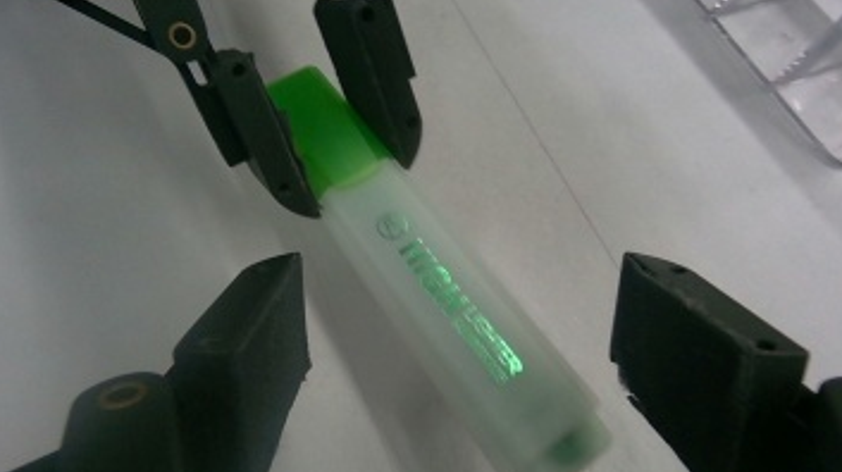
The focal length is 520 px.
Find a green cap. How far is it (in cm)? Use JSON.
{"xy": [339, 146], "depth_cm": 13.1}
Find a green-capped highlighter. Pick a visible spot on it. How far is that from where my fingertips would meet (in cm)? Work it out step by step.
Where the fingertips would meet: pixel (455, 289), depth ≈ 11.2 cm
Green-capped highlighter: pixel (521, 401), depth ≈ 10.3 cm
Ahead = object depth − fingertip depth = 10.3 − 11.2 = -0.9 cm
Right of the fingertips ≈ 1.2 cm
Down from the fingertips ≈ 2.2 cm
Total distance = √(ahead² + right² + down²) = √((-0.9)² + 1.2² + 2.2²) = 2.7 cm
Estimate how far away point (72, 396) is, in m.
0.137
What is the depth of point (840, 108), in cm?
21.0
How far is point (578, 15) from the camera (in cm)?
21.6
